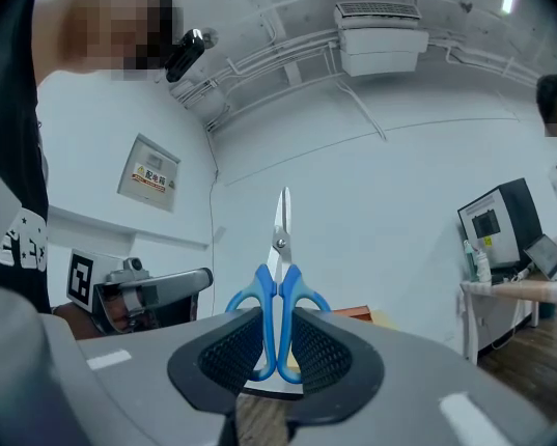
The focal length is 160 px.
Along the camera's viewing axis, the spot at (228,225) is 1.52 metres out.
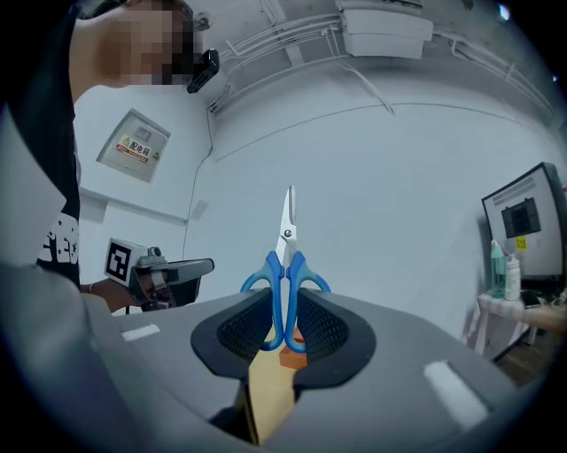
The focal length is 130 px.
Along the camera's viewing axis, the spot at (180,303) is 0.22 metres out.
